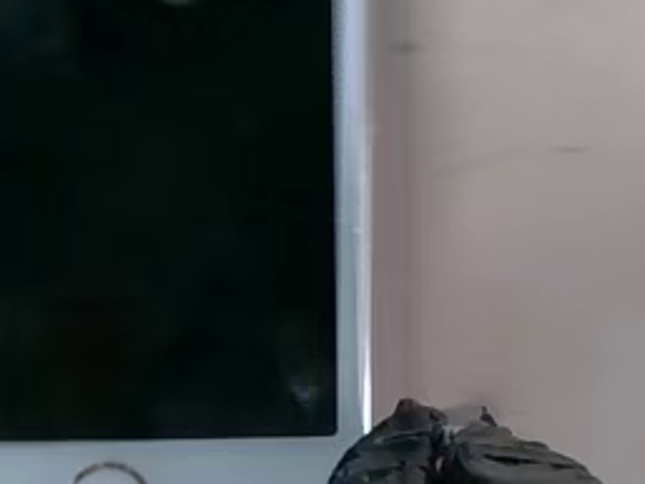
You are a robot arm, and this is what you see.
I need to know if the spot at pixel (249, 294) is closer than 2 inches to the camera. No.
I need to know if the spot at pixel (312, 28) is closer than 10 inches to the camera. Yes.
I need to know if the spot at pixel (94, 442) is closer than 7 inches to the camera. Yes.
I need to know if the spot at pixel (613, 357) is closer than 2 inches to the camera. No.
